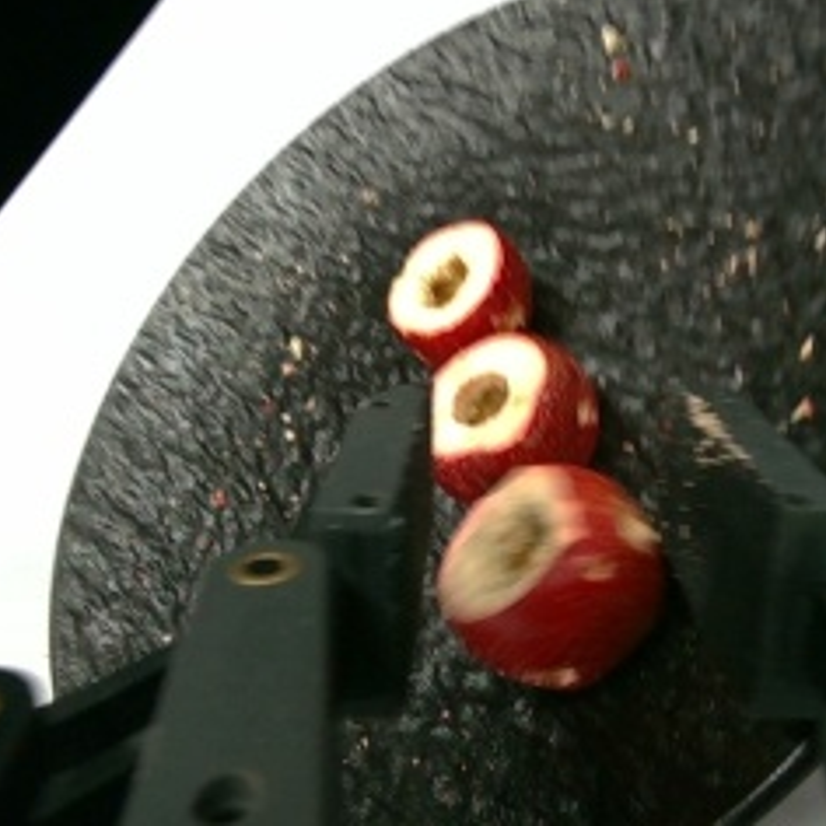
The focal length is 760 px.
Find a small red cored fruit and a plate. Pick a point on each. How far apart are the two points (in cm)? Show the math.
Small red cored fruit: pixel (551, 582), depth ~ 8.6 cm
Plate: pixel (722, 145), depth ~ 14.3 cm
Gap across the image ~ 7.8 cm
Depth gap = 14.3 - 8.6 = 5.7 cm
Straight-line distance = sqrt(gap across the image**2 + depth gap**2) = sqrt(7.8**2 + 5.7**2) = 9.7 cm
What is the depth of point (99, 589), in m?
0.175
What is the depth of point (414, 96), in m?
0.207
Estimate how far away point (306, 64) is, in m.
0.313
